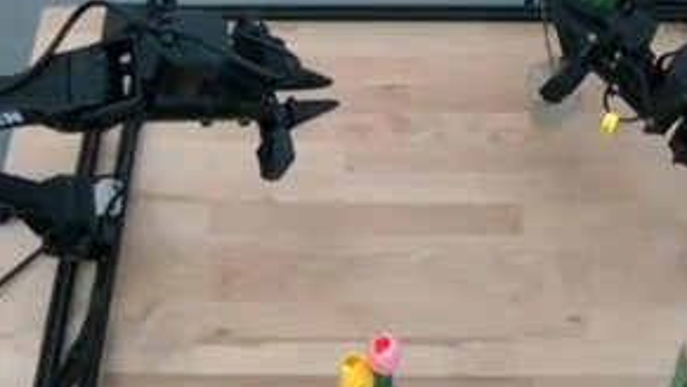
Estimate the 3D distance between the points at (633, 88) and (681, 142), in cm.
8.3
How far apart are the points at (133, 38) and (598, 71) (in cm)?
52.9
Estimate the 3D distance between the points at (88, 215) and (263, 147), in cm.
30.6
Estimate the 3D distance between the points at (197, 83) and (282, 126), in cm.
9.7
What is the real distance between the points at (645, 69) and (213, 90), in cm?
49.8
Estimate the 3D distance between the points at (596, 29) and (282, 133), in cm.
41.9
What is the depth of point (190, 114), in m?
0.738
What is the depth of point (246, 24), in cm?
73.4
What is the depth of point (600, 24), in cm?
91.6
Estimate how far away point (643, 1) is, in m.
0.917
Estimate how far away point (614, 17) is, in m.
0.914
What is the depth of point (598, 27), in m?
0.922
